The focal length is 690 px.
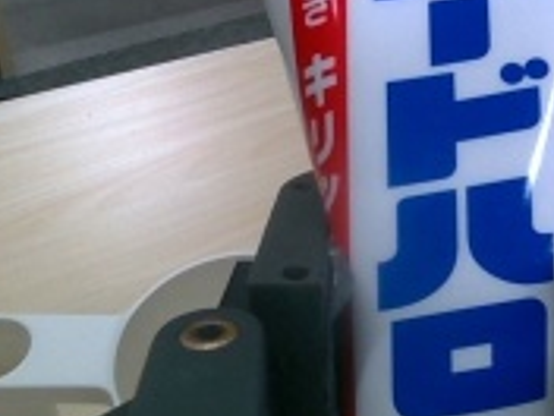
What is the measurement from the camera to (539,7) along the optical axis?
7.5 cm

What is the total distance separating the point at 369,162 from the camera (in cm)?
8.2

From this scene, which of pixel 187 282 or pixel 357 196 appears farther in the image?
pixel 187 282

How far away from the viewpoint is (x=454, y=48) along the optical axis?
77 millimetres

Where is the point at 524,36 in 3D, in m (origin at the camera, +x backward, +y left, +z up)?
(-0.076, -0.029, 0.020)

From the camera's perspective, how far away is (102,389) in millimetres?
185

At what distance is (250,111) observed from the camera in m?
0.439

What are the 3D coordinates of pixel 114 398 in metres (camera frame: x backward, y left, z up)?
(-0.184, 0.041, -0.049)

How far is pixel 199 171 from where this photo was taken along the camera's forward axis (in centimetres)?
39.5

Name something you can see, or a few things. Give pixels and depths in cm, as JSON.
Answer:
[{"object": "white tube", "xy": [461, 193], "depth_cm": 8.0}]

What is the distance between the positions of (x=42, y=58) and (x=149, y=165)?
1432mm

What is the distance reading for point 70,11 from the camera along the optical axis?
5.697ft

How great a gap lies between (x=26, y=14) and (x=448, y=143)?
5.848ft

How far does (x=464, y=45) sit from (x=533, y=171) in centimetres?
1.7

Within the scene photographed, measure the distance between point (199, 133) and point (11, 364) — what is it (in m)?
0.235

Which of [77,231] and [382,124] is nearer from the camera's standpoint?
[382,124]

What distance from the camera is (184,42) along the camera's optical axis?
1.818 meters
